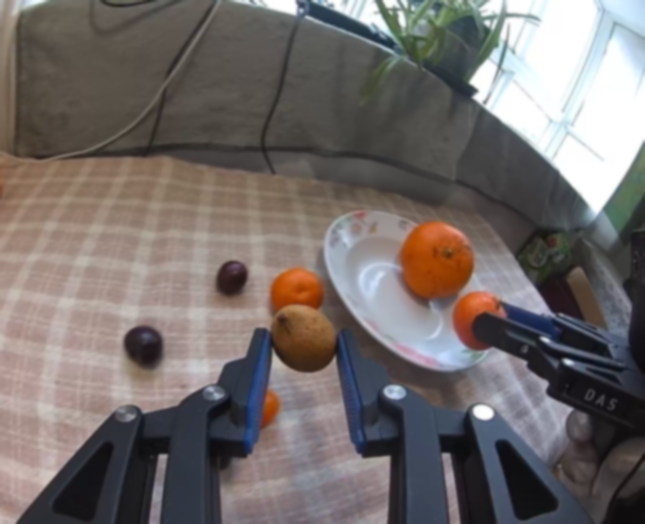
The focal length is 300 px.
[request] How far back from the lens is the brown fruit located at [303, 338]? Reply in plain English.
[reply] The brown fruit located at [303, 338] sits about 111 millimetres away.
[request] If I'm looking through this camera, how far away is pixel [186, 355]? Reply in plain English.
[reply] About 160 millimetres.
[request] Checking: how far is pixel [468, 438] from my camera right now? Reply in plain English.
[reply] About 62 millimetres.
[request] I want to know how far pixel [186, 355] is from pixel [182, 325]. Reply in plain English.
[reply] I'd say 23 millimetres.
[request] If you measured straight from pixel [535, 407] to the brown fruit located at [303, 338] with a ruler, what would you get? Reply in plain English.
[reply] Best guess: 286 millimetres.
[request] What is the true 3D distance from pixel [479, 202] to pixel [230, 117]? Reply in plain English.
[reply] 500 millimetres
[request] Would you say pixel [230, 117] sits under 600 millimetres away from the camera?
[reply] yes
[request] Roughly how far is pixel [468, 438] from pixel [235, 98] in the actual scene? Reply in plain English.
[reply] Around 350 millimetres.
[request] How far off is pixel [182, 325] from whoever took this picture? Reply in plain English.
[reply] Estimated at 173 millimetres.
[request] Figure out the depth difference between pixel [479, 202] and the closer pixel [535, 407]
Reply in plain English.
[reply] 324 millimetres more distance.
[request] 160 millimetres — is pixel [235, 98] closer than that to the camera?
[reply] no
